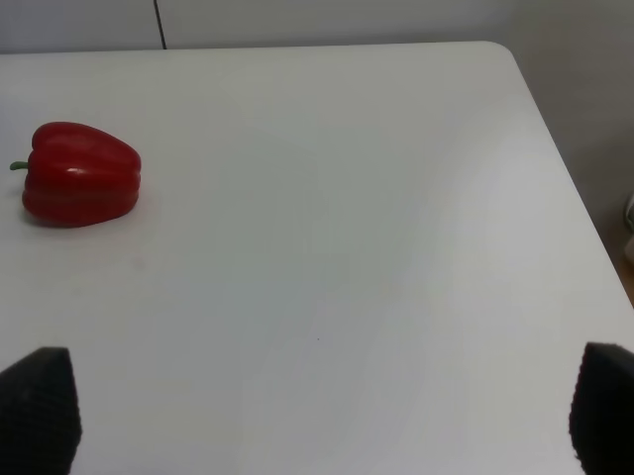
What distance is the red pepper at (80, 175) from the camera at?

18in

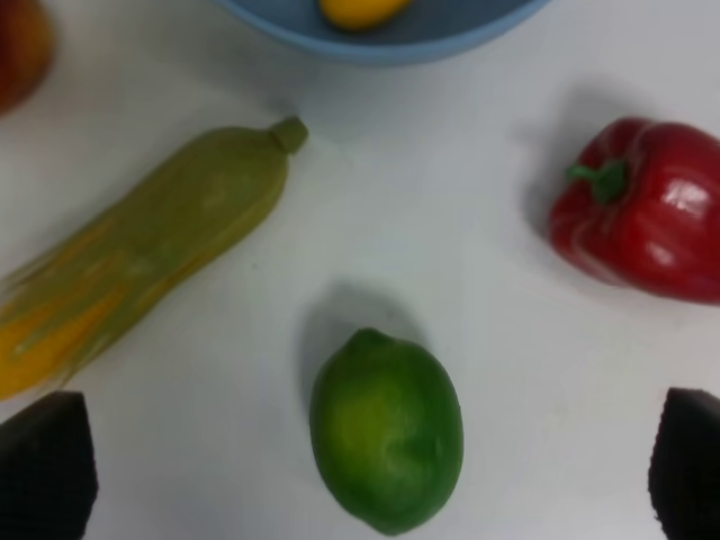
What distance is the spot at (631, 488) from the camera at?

12in

